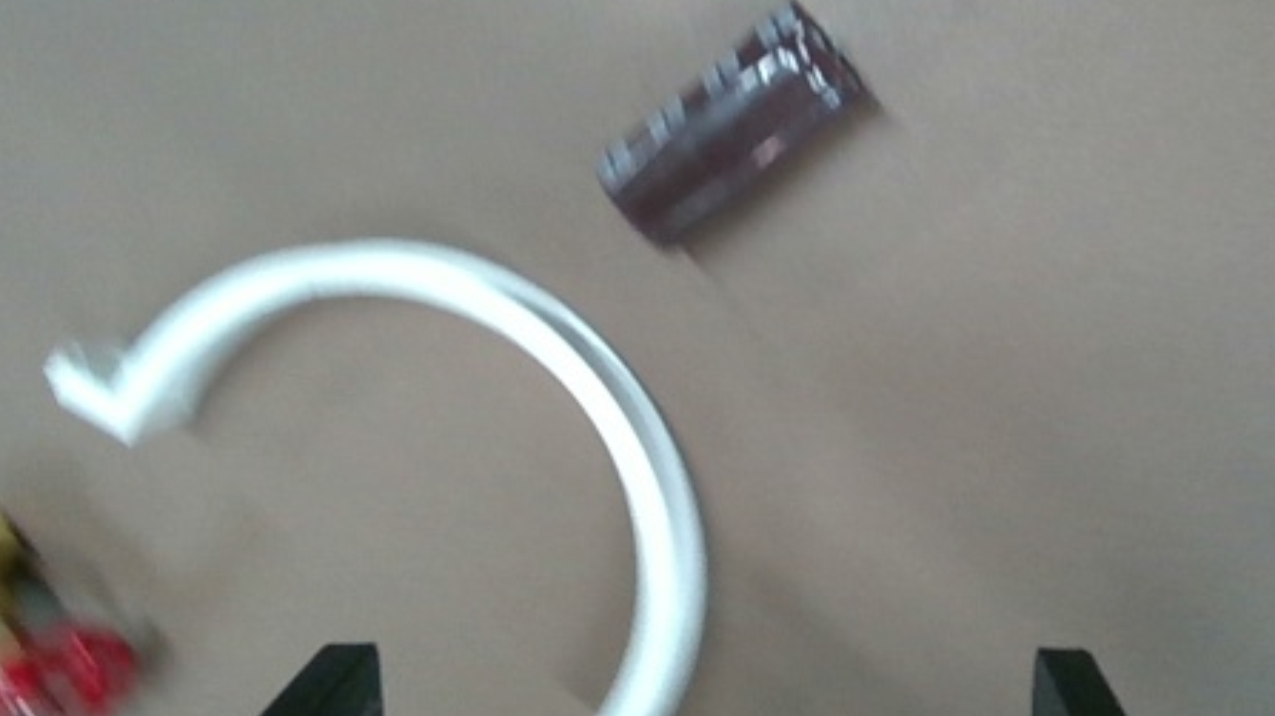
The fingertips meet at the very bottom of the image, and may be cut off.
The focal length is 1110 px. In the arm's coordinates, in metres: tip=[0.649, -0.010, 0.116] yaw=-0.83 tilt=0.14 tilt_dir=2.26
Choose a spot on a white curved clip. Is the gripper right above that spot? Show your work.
White curved clip: pixel (144, 389)
Going straight down, the gripper lands at: (805, 492)
Error right in the image ≈ -0.169 m
Error up in the image ≈ 0.030 m
Image right, in the arm's axes = (cos(yaw), sin(yaw)) = (cos(-0.83), sin(-0.83)) = (0.675, -0.738)
Image up, in the arm's axes = (-sin(yaw), cos(yaw)) = (0.738, 0.675)
Move = error right × image right + error up × image up = -0.169 × (0.675, -0.738) + 0.030 × (0.738, 0.675) = (-0.092, 0.145) m
New position = tip + move = (0.649, -0.010) + (-0.092, 0.145) = (0.557, 0.135) m
Distance to move = √((-0.092)² + 0.145²) = 0.172 m
Lined up (within 0.02 m)? 0.172 ≥ 0.02, so no
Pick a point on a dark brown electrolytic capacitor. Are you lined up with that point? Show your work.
Dark brown electrolytic capacitor: pixel (757, 104)
Going straight down, the gripper lands at: (805, 492)
Error right in the image ≈ -0.006 m
Error up in the image ≈ 0.097 m
Image right, in the arm's axes = (cos(yaw), sin(yaw)) = (cos(-0.83), sin(-0.83)) = (0.675, -0.738)
Image up, in the arm's axes = (-sin(yaw), cos(yaw)) = (0.738, 0.675)
Move = error right × image right + error up × image up = -0.006 × (0.675, -0.738) + 0.097 × (0.738, 0.675) = (0.068, 0.070) m
New position = tip + move = (0.649, -0.010) + (0.068, 0.070) = (0.717, 0.060) m
Distance to move = √(0.068² + 0.070²) = 0.098 m
Lined up (within 0.02 m)? 0.098 ≥ 0.02, so no
